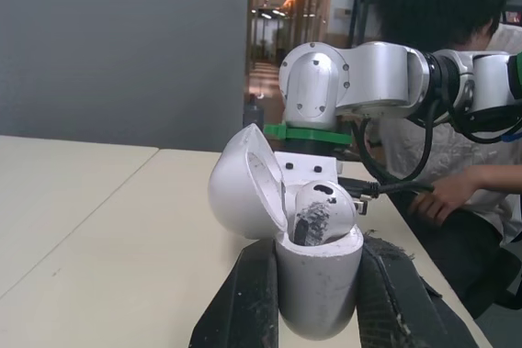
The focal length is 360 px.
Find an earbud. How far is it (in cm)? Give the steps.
Location: (325, 207)
Edges: (323, 181), (323, 243)
Apparent span = 243 - 181 = 62 px
Real span ≈ 1.4 cm
Distance from the camera = focal length * real span / apparent span = 360 * 1.4 / 62 = 8.1 cm
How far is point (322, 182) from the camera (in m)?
0.084
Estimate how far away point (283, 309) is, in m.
0.086
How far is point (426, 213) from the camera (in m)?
0.847
